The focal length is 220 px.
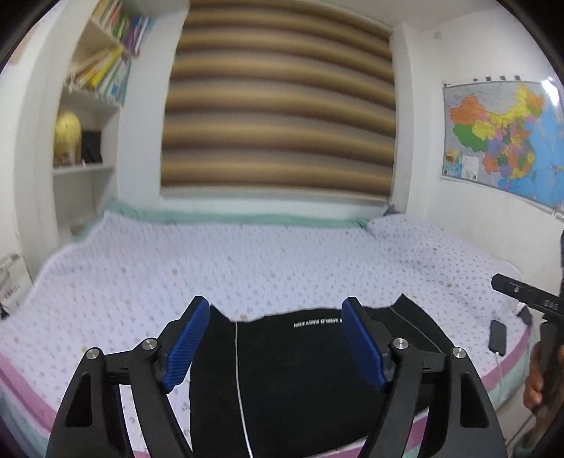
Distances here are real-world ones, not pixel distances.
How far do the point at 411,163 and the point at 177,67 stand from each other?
4.809 ft

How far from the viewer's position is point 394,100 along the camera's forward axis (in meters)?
1.04

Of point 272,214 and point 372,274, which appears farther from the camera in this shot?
point 272,214

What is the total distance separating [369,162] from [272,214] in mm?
668

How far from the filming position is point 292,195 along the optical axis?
4.016 feet

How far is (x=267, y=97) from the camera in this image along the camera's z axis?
983 mm

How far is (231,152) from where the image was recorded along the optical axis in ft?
3.52

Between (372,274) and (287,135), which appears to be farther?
(287,135)

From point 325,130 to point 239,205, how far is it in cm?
64.5

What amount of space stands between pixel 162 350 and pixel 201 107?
3.922ft

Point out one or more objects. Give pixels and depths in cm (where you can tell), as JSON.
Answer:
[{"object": "striped blind", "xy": [278, 105], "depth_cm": 100.8}, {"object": "map", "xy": [504, 141]}, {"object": "black garment", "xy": [282, 373]}, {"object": "bed", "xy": [246, 260]}]

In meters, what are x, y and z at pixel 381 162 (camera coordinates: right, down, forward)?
(0.642, -0.441, 1.186)

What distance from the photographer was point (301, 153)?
1.12 metres

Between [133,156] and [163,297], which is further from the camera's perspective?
[133,156]

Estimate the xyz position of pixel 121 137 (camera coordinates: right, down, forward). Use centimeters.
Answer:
(-93.5, -57.0, 94.5)

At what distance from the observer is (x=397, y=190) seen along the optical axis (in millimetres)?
1215

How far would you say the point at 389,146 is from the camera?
115.1 centimetres

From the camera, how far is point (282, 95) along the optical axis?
98.9 centimetres
